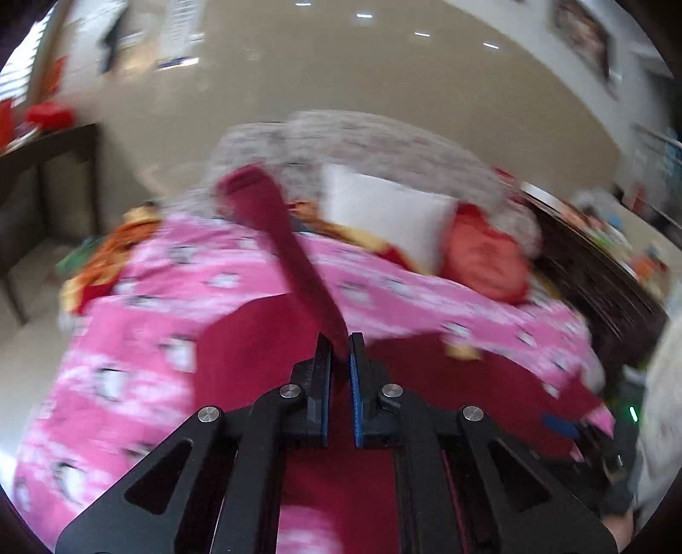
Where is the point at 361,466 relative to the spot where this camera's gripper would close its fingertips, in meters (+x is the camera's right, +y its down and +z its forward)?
(0.017, 0.095, 0.016)

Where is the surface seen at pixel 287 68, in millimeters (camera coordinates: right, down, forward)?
(-204, -856, 803)

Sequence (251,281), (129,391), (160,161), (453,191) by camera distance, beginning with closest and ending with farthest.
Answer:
1. (129,391)
2. (251,281)
3. (453,191)
4. (160,161)

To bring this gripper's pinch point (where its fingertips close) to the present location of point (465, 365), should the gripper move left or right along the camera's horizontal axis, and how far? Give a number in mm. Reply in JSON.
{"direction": "right", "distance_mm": 168}

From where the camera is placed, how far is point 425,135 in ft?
2.614

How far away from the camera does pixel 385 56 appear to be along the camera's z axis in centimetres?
78.1

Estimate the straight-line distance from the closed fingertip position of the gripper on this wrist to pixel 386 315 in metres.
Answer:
0.249

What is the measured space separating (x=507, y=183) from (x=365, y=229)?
743 mm

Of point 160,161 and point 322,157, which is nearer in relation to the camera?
point 322,157

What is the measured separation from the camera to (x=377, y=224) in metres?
0.717

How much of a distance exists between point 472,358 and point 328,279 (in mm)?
227

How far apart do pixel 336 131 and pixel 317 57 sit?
16.74 inches

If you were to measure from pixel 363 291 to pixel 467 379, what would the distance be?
191mm

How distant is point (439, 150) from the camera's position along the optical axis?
2.619 ft

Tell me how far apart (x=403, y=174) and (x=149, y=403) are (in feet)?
2.863

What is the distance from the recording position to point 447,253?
0.822 meters

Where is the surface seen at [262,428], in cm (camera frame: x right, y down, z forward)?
(-1.8, 3.6, 5.4)

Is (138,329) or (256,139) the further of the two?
(256,139)

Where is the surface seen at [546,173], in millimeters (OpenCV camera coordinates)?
(1192, -598, 1050)

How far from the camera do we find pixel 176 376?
0.221 m

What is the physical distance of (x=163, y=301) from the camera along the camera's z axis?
29.6 cm

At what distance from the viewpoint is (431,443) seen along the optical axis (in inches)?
1.93

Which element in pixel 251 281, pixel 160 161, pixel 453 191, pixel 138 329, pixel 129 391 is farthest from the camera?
pixel 160 161

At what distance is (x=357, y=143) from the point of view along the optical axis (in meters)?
0.767

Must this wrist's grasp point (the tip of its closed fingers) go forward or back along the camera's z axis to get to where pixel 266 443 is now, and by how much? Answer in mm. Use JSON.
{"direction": "back", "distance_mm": 81}

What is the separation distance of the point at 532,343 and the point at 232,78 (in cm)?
135.6
